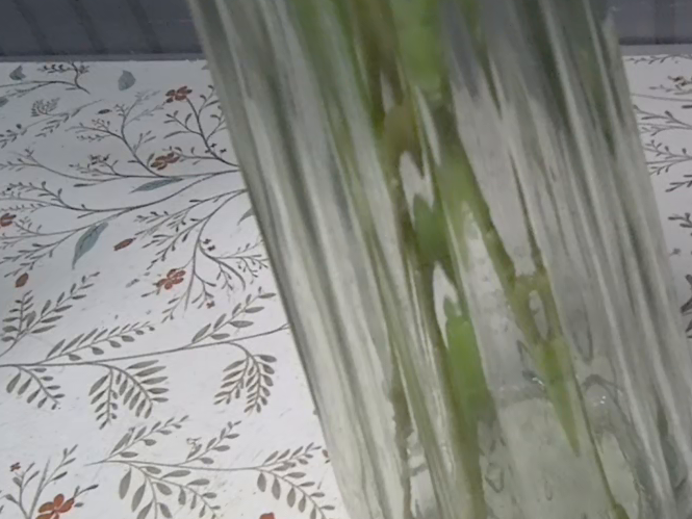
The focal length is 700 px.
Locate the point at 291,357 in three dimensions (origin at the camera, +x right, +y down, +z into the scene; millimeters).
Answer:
(-18, 36, 286)

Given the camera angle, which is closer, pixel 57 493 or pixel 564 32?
pixel 564 32

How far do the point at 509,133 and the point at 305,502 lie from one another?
16.9 centimetres

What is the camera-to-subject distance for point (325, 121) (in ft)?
0.337

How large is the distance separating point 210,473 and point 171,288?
0.107 meters

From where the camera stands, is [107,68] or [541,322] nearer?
[541,322]

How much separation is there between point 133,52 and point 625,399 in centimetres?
56.2

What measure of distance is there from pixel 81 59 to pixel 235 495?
409mm

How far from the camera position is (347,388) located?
0.135m

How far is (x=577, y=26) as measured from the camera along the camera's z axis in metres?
0.096

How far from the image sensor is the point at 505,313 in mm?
110

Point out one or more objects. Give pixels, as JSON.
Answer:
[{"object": "glass vase", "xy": [468, 276]}]

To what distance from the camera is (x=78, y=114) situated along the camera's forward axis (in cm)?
51.1

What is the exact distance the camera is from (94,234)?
0.401 meters

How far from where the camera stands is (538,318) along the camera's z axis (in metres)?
0.111

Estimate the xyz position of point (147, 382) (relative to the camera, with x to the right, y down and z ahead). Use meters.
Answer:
(-0.074, 0.047, 0.306)

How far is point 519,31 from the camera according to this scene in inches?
3.65
